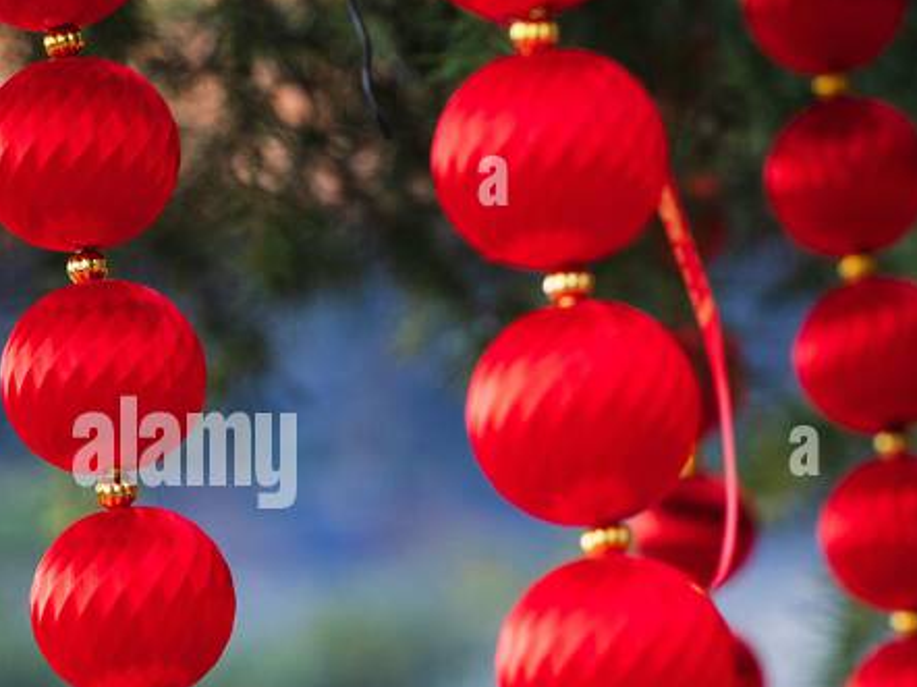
The actual distance between the spot at pixel (565, 445) and the red ball ornament at (550, 158) is close to 2.9 inches.
The estimated depth of the red ball ornament at (550, 158) from the camera is 43.9 inches.
The spot at pixel (619, 399) sits 43.6 inches from the camera.
